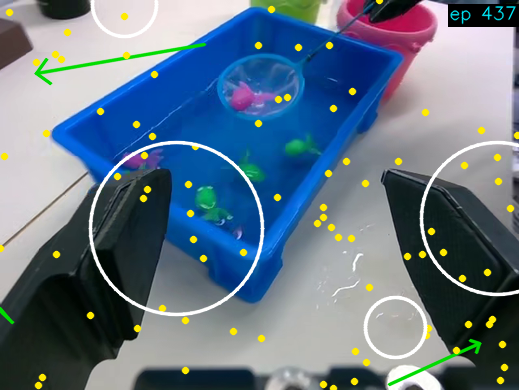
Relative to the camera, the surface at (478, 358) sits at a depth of 64 millimetres.
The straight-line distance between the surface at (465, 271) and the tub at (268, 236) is 135 millimetres.
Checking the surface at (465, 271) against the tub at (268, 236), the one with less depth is the surface at (465, 271).
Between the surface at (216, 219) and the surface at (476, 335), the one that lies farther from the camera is the surface at (216, 219).
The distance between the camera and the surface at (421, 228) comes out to 79 millimetres.
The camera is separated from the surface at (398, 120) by 379 millimetres.
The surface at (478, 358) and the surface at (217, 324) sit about 194 millimetres from each other.
